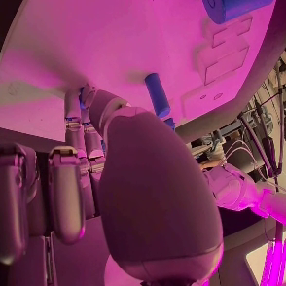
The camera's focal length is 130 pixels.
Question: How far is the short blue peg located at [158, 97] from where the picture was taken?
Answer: The short blue peg located at [158, 97] sits 0.129 meters from the camera.

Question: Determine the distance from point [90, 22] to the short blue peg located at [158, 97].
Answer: Between point [90, 22] and the short blue peg located at [158, 97], the distance is 0.083 meters.

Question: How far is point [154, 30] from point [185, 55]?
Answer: The actual distance between point [154, 30] and point [185, 55] is close to 0.055 meters.

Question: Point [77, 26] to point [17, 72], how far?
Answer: The real-world distance between point [77, 26] and point [17, 72] is approximately 0.066 meters.

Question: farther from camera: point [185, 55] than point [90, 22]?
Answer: yes

